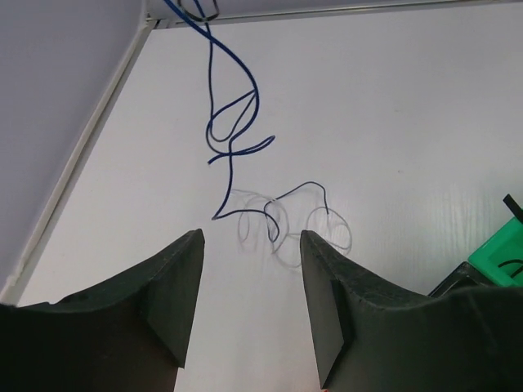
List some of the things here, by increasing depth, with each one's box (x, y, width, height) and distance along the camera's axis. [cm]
- green plastic box: [468, 217, 55, 70]; 24.7 cm
- blue cable: [164, 0, 165, 243]; 45.0 cm

